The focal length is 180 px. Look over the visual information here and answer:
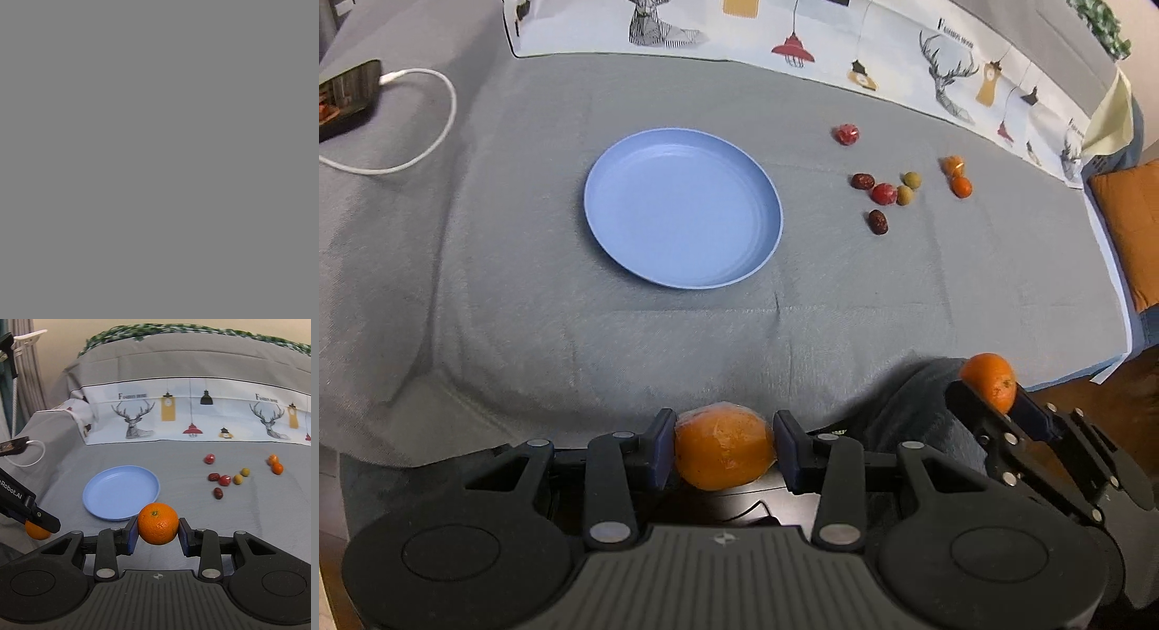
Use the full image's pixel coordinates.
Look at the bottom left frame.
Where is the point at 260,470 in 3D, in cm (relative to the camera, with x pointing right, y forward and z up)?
(33.1, 49.6, 1.5)

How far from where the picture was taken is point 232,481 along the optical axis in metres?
0.472

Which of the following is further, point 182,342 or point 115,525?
point 182,342

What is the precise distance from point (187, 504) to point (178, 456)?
0.215 m

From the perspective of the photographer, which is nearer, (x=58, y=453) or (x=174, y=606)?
(x=174, y=606)

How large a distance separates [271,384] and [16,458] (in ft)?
3.303

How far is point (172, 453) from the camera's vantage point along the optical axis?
0.605 meters

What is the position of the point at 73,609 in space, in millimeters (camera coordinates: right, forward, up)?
(-24, 36, -38)

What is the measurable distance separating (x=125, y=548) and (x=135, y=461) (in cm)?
50.2

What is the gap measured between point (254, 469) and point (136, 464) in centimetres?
38.2

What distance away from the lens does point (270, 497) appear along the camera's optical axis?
403 millimetres

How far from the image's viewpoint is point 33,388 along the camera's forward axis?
0.838 m

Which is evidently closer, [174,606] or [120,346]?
[174,606]

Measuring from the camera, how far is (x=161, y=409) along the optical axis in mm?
739

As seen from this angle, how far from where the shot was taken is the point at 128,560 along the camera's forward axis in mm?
318

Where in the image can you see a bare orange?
(158, 526)

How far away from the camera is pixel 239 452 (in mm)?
583

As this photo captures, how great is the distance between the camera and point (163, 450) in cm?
62.8
